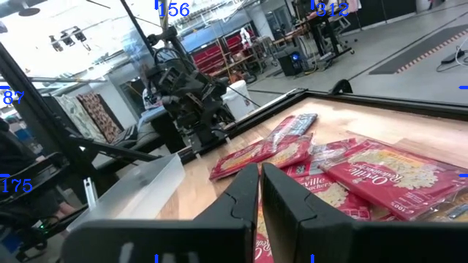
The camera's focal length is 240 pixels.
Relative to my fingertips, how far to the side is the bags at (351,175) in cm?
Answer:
15.3 right
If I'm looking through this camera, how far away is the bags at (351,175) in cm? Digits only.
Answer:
33.9
